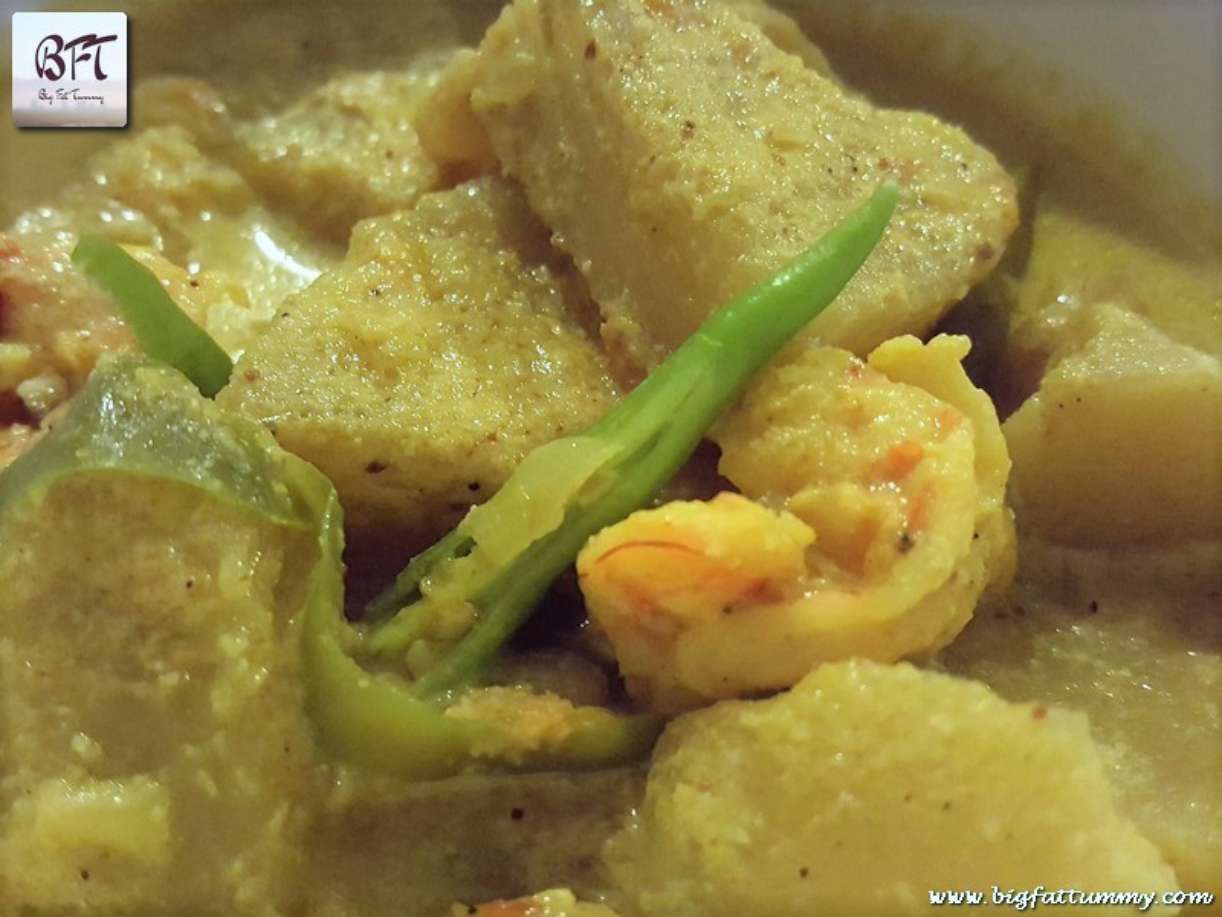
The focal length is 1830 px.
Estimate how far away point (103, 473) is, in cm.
12.0
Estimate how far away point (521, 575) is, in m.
0.13
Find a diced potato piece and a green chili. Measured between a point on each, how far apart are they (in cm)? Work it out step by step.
Diced potato piece: at (428, 362), depth ≈ 13.8 cm
Green chili: at (605, 466), depth ≈ 12.5 cm
Gap across the image ≈ 1.5 cm
Depth gap = 13.8 - 12.5 = 1.3 cm
Straight-line distance = √(gap across the image² + depth gap²) = √(1.5² + 1.3²) = 2.0 cm
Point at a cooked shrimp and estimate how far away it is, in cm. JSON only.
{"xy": [813, 532], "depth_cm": 12.2}
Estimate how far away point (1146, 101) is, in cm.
17.4
